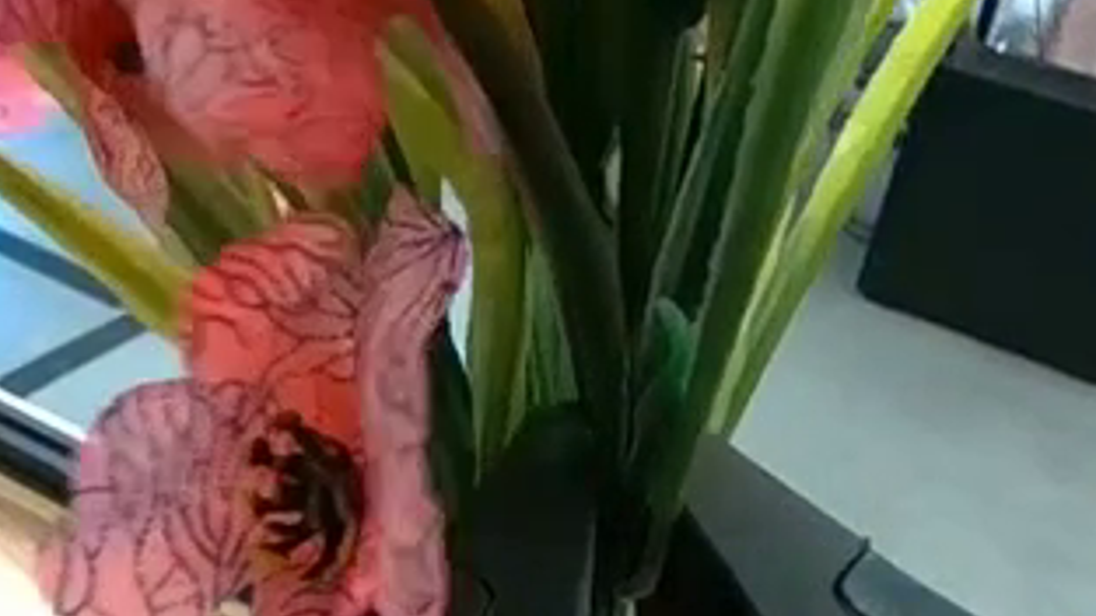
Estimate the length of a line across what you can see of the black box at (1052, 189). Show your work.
Physical size ≈ 61.1 cm
Edge pixels: (994, 346), (1094, 77)
Size in pixels = √((1094 - 994)² + (346 - 77)²) = 287 px
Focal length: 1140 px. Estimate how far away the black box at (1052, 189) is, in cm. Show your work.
Depth = focal length · physical size / size in pixels = 1140 · 61.1 / 287 = 242.7 cm
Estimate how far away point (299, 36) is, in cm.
9.5
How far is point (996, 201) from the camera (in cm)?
241.0
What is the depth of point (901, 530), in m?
1.940
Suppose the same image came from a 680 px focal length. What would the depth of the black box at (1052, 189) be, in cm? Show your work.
Depth = focal length · physical size / size in pixels = 680 · 61.1 / 287 = 144.8 cm
